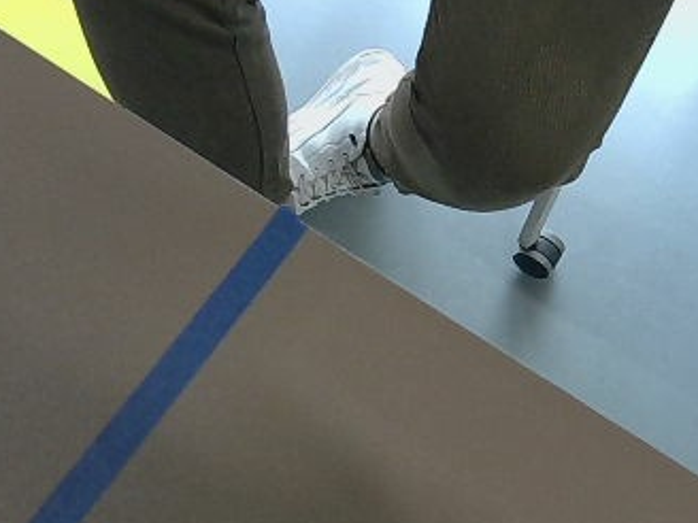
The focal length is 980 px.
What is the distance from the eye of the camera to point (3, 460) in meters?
0.248

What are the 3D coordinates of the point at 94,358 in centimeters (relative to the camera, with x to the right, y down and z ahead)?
(-6.5, 2.5, 25.8)

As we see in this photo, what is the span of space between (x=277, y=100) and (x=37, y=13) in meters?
0.545

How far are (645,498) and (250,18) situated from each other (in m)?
0.650

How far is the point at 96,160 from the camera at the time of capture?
0.280 metres

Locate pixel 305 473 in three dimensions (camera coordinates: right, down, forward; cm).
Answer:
(-1.1, 5.3, 24.6)

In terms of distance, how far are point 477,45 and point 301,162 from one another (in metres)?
0.441

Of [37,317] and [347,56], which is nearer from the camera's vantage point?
[37,317]

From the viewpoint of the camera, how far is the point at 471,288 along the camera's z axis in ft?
3.844

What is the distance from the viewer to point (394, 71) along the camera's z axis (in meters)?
1.180

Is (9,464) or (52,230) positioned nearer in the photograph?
(9,464)

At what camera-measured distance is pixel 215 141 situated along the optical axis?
0.879 metres

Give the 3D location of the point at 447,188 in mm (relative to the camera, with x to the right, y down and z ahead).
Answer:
(81, -60, 804)

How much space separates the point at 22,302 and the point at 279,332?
0.068 meters

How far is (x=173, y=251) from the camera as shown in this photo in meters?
0.270

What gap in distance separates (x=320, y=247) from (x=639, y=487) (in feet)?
0.346

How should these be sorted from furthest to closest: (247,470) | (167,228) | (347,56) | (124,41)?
(347,56) > (124,41) > (167,228) > (247,470)

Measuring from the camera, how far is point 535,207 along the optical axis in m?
1.099

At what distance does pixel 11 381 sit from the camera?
0.256 m

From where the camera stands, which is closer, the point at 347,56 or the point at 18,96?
the point at 18,96

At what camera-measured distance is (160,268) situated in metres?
0.268

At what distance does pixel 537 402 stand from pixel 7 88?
174 millimetres

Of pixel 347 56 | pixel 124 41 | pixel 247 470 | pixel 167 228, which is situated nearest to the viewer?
pixel 247 470
